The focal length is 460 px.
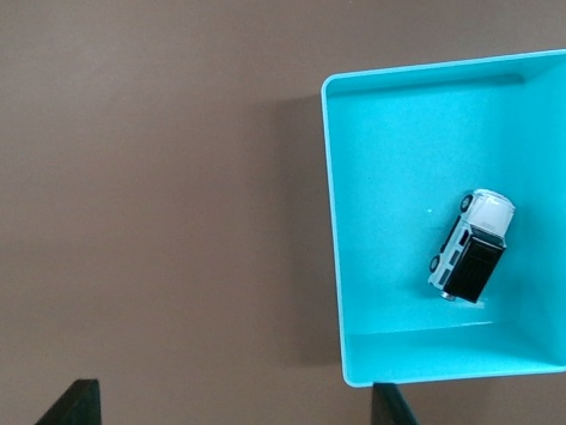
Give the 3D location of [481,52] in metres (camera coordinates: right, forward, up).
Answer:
(0.220, 0.520, 0.177)

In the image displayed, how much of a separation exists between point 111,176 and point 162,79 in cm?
13.0

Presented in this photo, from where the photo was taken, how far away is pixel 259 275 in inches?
22.58

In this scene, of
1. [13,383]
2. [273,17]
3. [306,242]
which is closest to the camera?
[273,17]

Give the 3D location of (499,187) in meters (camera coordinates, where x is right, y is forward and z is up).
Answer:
(0.254, 0.549, 0.029)

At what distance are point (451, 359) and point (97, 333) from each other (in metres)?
0.437

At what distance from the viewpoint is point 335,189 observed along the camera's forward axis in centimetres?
55.1

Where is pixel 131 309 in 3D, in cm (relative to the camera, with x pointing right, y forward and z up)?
(-19.5, 58.5, -12.5)

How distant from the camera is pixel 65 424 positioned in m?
0.122

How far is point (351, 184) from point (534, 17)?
267 mm

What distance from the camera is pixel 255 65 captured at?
0.527m

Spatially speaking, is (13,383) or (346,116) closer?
(346,116)

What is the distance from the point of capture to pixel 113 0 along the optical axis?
0.517 m

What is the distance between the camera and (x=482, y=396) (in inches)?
23.59

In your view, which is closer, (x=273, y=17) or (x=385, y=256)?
(x=273, y=17)

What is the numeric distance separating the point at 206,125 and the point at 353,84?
0.174m

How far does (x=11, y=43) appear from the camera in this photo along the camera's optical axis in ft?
1.728

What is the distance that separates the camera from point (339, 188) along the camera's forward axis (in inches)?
21.69

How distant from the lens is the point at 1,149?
21.64 inches

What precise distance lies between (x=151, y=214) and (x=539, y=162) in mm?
448

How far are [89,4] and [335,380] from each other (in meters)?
0.542

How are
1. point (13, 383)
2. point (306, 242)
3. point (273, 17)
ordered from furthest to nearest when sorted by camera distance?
point (13, 383)
point (306, 242)
point (273, 17)

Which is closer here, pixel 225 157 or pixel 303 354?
pixel 225 157
